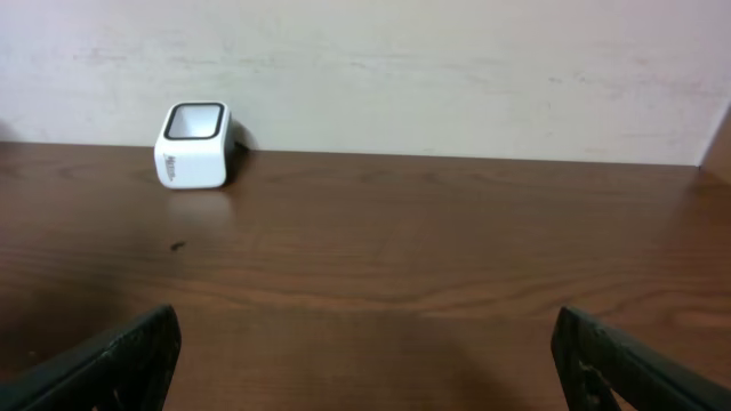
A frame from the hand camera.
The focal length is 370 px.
Project the fingertip-to-white barcode scanner vector onto the approach axis: how long is it?
a. 7.6 inches
b. 15.3 inches
b

If I wanted my jaws lined up with the white barcode scanner, how far would I slide sideways?
a. right: 8.4 inches
b. left: 8.4 inches
b

